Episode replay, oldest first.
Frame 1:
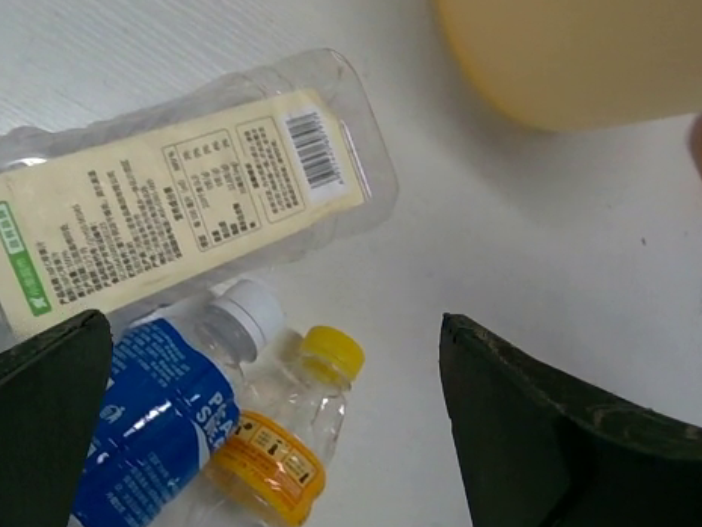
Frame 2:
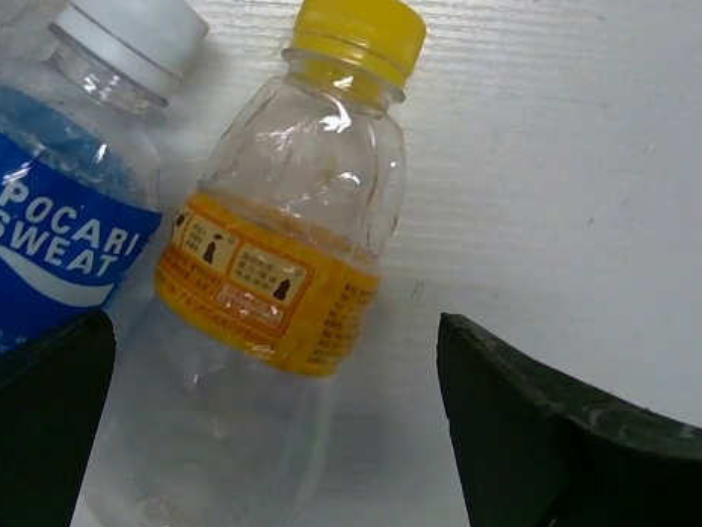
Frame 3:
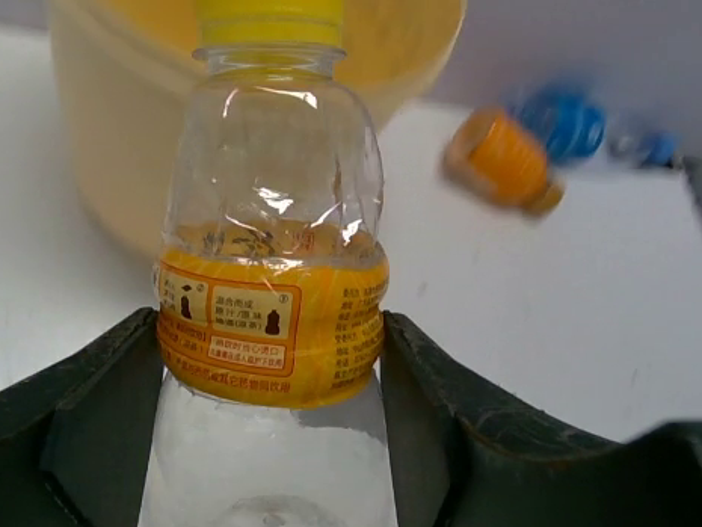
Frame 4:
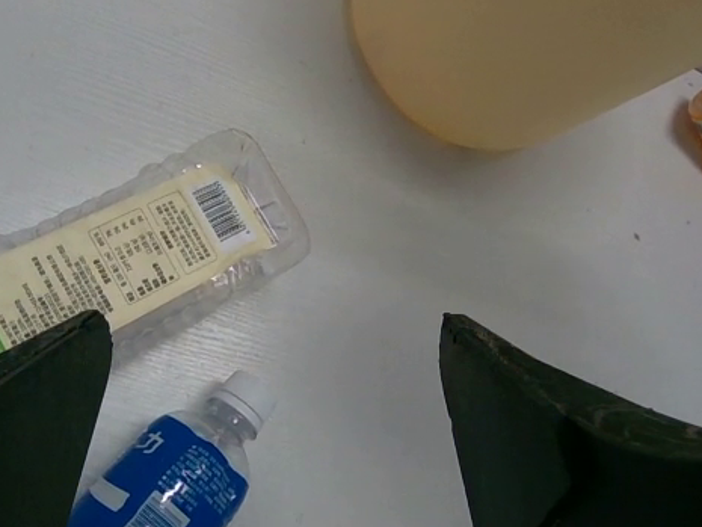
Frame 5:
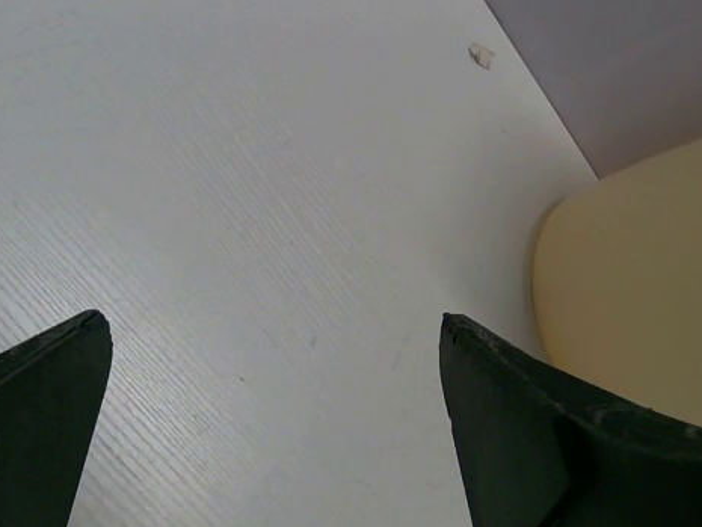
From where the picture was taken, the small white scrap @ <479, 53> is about 0.511 m away.
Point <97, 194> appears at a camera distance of 0.291 m.
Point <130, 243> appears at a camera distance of 0.297 m.
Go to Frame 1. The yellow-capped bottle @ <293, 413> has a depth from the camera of 0.311 m.
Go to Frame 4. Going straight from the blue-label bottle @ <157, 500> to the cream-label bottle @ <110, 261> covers 0.107 m.
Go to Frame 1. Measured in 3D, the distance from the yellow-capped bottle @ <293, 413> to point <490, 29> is 0.258 m.
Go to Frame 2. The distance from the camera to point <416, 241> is 0.187 m.
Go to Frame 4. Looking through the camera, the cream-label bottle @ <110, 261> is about 0.250 m away.
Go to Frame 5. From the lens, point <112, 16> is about 0.316 m away.
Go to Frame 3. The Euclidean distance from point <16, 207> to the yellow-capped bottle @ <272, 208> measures 0.391 m.
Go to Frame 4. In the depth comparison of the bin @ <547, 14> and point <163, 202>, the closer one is point <163, 202>.
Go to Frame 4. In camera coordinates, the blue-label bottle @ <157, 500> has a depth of 0.255 m.
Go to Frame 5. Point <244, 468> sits 0.310 m from the camera.
